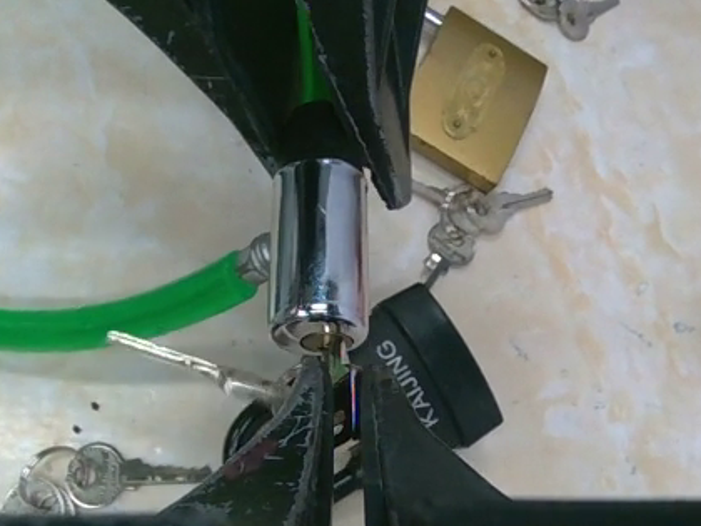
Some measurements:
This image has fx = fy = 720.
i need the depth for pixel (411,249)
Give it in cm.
approximately 28.0 cm
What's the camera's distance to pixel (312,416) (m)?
approximately 0.111 m
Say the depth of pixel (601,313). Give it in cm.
approximately 29.5 cm
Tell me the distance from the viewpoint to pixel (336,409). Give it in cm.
approximately 12.1 cm
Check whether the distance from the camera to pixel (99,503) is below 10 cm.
nope
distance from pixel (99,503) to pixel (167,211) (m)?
approximately 0.100 m
